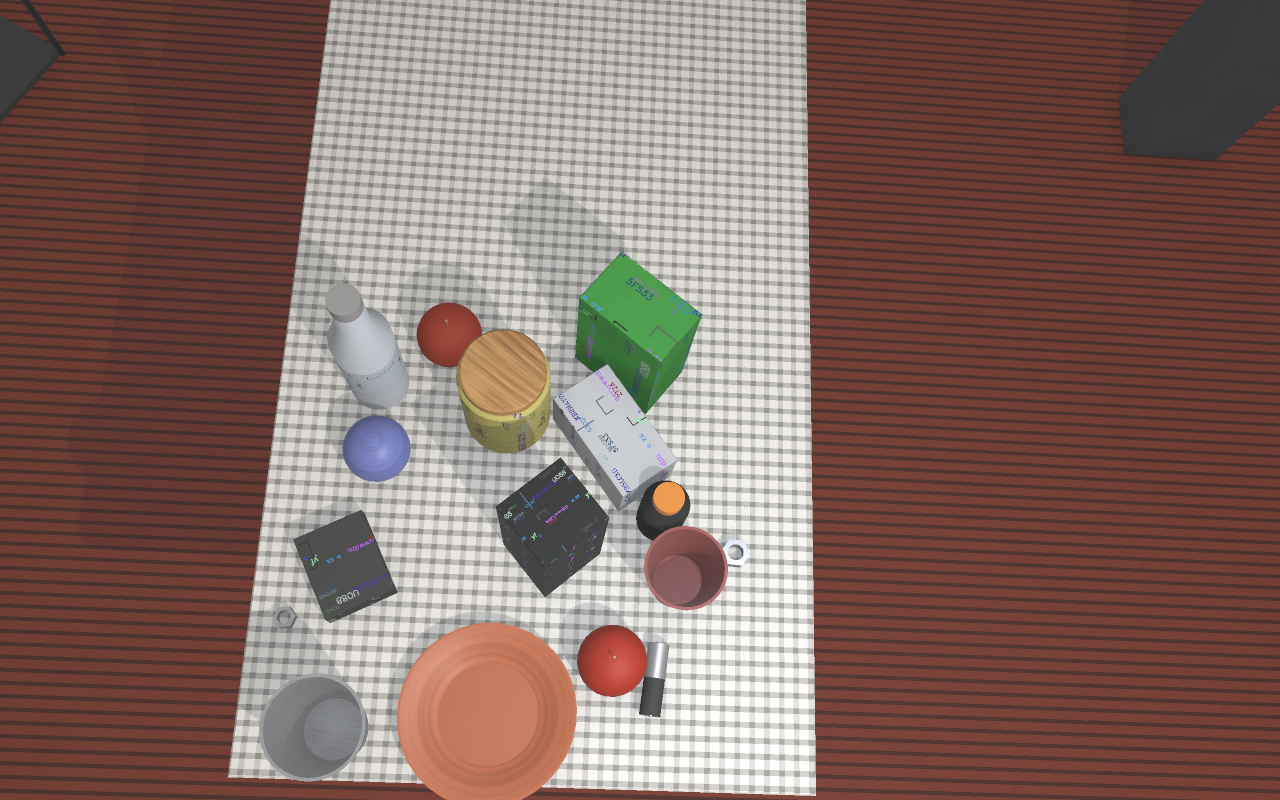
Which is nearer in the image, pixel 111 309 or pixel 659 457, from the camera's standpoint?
pixel 659 457

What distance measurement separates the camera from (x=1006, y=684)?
1848 millimetres

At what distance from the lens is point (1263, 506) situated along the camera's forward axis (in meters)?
1.97

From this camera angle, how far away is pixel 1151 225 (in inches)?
83.39

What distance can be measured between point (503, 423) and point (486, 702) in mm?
275

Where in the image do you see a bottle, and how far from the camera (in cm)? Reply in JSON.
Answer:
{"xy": [662, 508], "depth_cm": 108.0}

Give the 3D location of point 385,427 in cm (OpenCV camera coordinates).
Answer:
(-25.0, 2.7, 112.6)

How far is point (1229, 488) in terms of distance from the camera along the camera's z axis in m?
1.98

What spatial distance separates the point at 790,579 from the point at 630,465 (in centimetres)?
21.0

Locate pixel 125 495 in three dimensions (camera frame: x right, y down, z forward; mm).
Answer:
(-822, 153, 1828)

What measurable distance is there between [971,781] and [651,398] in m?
1.01

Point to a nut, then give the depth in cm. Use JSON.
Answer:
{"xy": [743, 551], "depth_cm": 116.6}

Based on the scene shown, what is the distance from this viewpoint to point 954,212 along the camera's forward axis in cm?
209.4

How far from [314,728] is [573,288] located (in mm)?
521

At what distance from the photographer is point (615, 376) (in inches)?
45.13

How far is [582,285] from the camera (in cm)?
125.2

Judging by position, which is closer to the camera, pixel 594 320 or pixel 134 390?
pixel 594 320

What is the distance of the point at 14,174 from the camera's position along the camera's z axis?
6.477ft

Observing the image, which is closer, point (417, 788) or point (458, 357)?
point (458, 357)
